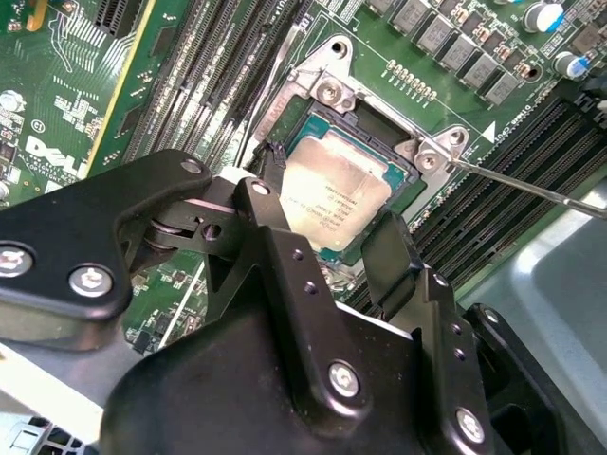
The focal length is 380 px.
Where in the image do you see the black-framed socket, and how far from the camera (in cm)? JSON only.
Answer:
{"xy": [313, 109], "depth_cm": 13.8}

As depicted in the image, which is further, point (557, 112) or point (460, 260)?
point (460, 260)

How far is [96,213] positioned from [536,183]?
0.156 meters

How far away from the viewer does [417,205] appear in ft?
0.525

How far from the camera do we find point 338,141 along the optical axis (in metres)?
0.141

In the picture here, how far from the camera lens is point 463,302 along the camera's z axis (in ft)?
0.609

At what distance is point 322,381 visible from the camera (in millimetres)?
61

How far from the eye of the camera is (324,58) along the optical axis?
0.429 ft

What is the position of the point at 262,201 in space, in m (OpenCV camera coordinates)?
(-0.011, -0.006, 0.105)

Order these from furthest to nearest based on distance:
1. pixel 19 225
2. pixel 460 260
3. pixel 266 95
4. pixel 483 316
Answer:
pixel 460 260 > pixel 266 95 > pixel 483 316 > pixel 19 225

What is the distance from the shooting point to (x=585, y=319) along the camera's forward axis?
137mm

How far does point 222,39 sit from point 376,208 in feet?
0.279

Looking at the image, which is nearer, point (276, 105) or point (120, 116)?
point (120, 116)

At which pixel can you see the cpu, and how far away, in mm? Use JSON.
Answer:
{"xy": [337, 191], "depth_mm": 150}

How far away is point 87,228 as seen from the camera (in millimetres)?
71

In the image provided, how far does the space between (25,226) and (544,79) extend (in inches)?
6.31

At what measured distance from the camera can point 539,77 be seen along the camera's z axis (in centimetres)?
13.3

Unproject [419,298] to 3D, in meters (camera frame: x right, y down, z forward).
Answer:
(0.035, 0.022, 0.112)

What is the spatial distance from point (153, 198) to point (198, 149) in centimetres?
6.5
